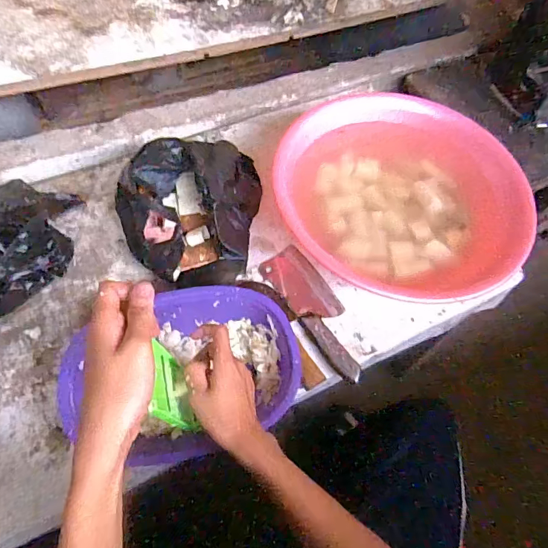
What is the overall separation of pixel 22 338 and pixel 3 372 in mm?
52

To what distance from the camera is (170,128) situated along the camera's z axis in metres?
0.82

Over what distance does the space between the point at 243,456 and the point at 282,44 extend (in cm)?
91.1

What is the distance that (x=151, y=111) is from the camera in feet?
2.70

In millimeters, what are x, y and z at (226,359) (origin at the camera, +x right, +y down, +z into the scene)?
(-54, 98, 472)

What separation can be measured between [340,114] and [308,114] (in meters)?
0.06

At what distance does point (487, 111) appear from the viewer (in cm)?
93.0

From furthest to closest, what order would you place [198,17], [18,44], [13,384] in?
[198,17]
[18,44]
[13,384]

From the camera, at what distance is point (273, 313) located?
592 millimetres

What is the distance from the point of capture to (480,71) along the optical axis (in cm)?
92.0

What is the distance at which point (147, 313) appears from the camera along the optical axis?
349 mm

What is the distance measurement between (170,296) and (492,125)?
81.1 centimetres

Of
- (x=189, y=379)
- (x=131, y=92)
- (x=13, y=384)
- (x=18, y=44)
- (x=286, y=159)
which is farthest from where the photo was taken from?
(x=131, y=92)

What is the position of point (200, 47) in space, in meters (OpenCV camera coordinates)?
(-0.161, -0.495, 0.904)

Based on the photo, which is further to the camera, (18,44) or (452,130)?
(18,44)

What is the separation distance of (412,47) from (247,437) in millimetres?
971

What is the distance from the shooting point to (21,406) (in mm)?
577

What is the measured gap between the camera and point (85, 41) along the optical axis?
0.87m

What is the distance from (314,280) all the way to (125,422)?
43.6cm

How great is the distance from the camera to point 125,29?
0.90 m

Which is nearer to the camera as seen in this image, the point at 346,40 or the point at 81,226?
the point at 81,226

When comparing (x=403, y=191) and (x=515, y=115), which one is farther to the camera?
(x=515, y=115)

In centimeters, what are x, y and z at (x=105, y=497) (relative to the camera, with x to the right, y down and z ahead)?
(-12.2, 16.1, 29.9)
